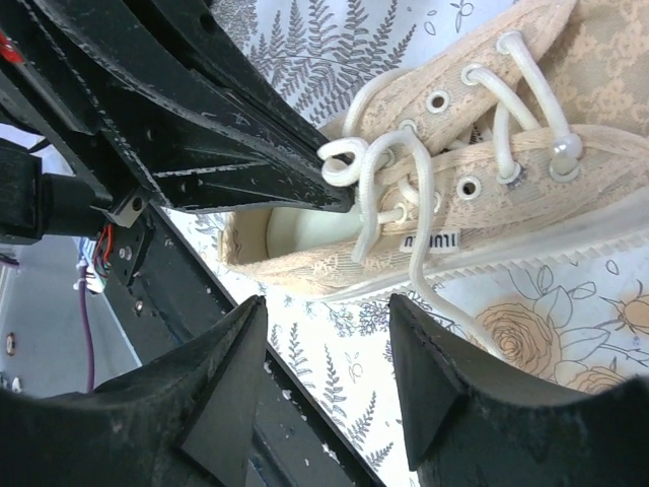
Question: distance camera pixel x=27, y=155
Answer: Looks like 39.9 cm.

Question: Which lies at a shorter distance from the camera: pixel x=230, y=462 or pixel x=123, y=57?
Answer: Pixel x=230, y=462, by the look of it.

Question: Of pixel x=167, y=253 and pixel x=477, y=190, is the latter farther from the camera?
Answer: nope

